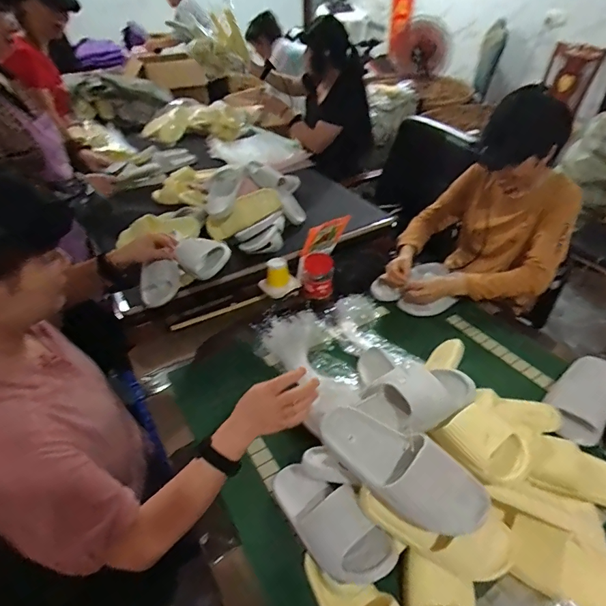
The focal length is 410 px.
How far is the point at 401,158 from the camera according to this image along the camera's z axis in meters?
1.842

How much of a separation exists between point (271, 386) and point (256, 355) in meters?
0.411

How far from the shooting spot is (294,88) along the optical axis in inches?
76.81

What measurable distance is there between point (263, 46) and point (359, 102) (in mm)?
1088

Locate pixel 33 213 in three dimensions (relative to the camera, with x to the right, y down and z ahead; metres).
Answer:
(-0.375, -0.125, 0.565)

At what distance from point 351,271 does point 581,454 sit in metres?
0.733

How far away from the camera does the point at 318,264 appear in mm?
1149

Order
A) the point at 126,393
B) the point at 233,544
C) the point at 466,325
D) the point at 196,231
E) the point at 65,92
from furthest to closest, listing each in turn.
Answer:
the point at 65,92, the point at 196,231, the point at 466,325, the point at 126,393, the point at 233,544

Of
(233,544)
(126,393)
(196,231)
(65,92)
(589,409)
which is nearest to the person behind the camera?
(233,544)

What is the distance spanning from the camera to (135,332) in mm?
1061

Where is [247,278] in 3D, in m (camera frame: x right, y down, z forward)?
(-0.159, -0.069, 1.157)

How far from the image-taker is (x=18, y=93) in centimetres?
116.5

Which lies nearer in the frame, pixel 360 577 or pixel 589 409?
pixel 360 577

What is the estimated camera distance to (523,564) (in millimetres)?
598

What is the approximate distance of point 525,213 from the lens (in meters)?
1.111

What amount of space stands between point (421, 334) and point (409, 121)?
1095 mm

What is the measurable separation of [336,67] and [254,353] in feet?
4.291

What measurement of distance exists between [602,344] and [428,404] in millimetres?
1595

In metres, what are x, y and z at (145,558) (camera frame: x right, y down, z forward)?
(-0.226, 0.367, 0.582)

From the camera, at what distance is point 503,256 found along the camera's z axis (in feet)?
3.893

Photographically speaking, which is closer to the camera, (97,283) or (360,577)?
(360,577)

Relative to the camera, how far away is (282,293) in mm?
1164

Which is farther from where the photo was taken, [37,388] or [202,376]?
[202,376]
